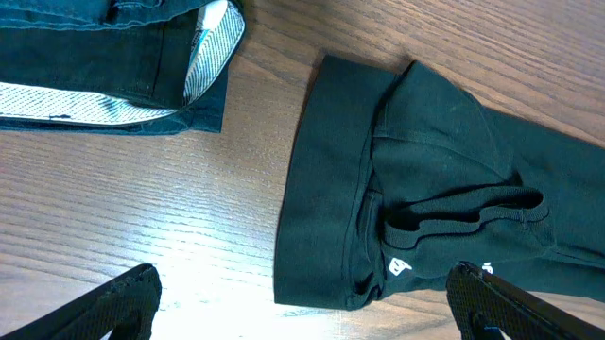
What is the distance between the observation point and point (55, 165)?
217 millimetres

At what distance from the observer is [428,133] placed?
0.875 feet

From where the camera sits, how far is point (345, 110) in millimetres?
260

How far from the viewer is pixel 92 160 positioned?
222 mm

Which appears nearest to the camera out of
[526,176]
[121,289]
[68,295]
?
[121,289]

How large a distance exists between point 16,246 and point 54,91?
12.5cm

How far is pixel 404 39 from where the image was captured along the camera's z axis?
274 mm

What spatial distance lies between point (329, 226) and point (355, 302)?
7.2 centimetres

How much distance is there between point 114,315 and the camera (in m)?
0.07

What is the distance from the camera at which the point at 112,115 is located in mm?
183

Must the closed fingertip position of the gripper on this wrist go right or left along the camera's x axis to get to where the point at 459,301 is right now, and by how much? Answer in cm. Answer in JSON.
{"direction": "right", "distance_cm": 4.6}

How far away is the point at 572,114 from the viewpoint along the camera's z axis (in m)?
0.32

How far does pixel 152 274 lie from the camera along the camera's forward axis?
91mm

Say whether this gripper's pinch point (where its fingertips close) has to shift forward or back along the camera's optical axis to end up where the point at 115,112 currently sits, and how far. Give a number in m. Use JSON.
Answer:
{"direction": "forward", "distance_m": 0.088}

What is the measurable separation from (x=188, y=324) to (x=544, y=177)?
362mm

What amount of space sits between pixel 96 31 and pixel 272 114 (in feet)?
0.41

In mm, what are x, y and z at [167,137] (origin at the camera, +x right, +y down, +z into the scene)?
(-104, -25, 233)

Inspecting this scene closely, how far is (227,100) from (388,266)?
18.9 cm

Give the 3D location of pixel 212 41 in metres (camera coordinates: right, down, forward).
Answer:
(-0.059, -0.083, 0.195)

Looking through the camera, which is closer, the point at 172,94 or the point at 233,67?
the point at 172,94

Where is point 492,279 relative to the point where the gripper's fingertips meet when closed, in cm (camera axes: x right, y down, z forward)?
(5.1, -0.4, -1.3)

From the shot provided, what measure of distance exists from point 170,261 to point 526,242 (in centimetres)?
29.2

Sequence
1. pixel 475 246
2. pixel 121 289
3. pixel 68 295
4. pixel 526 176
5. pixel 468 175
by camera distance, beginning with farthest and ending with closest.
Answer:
pixel 526 176, pixel 468 175, pixel 475 246, pixel 68 295, pixel 121 289

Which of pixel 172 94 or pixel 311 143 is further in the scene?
pixel 311 143

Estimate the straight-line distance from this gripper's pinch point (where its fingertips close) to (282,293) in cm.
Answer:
17.5

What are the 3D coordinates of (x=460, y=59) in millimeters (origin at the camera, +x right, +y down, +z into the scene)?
(147, -106, 288)
